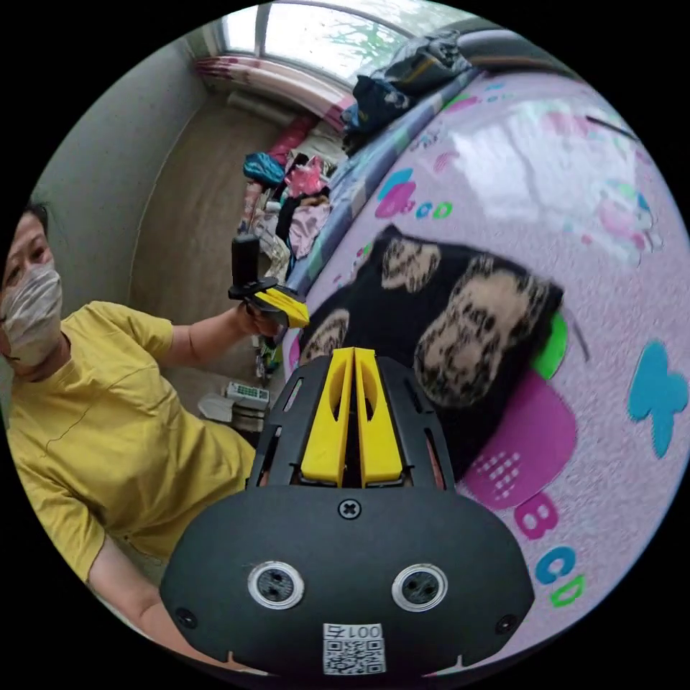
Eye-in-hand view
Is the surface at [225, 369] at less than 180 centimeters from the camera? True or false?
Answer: False.
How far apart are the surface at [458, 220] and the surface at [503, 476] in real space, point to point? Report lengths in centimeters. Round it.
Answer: It's about 34 centimeters.
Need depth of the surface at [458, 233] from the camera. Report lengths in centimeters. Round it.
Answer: Around 24 centimeters.
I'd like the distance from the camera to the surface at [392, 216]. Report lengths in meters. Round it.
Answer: The camera is 0.40 meters from the surface at [392, 216].
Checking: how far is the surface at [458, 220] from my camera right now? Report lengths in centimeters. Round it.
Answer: Approximately 25 centimeters.
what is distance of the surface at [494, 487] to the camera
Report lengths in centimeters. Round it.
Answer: Looks like 13 centimeters.
